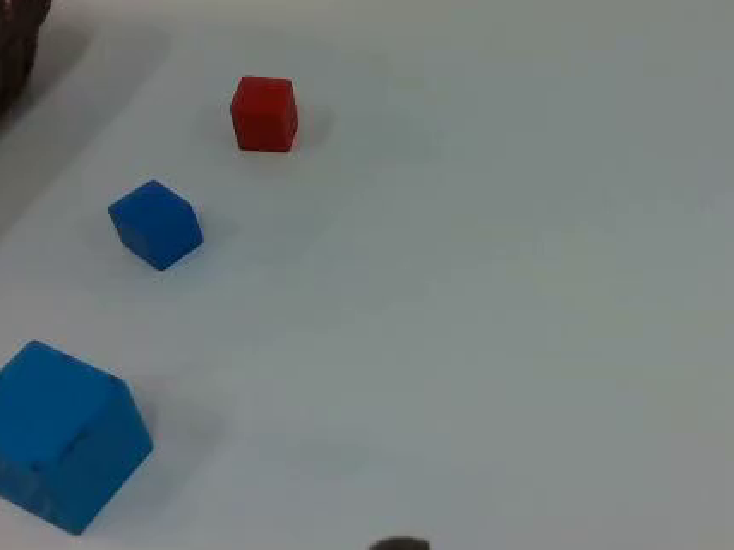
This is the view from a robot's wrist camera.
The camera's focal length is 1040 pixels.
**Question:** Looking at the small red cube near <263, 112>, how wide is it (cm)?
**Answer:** 3.7 cm

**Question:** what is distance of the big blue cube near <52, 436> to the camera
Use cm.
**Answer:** 40.8 cm

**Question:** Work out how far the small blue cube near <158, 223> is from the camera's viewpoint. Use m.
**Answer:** 0.518 m

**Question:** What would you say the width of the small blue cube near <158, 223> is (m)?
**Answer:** 0.041 m

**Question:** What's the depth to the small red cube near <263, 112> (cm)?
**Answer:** 57.1 cm

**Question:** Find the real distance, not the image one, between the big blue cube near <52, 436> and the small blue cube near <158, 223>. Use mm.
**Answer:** 144 mm

